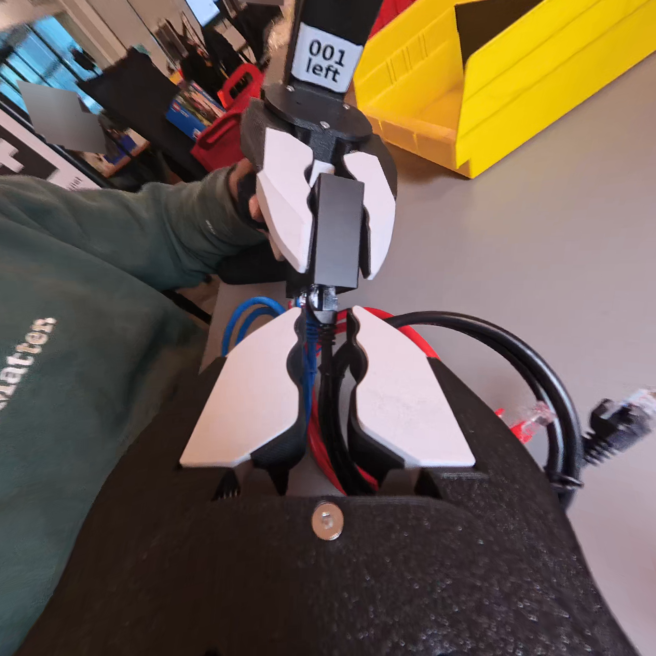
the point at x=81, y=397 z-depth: 247mm
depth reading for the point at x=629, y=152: 215mm
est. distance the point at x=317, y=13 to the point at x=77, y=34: 7187mm
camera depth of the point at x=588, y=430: 145mm
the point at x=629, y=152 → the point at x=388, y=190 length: 214mm
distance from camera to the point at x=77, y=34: 4290mm
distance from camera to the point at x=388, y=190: 161mm
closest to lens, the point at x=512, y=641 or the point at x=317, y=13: the point at x=512, y=641
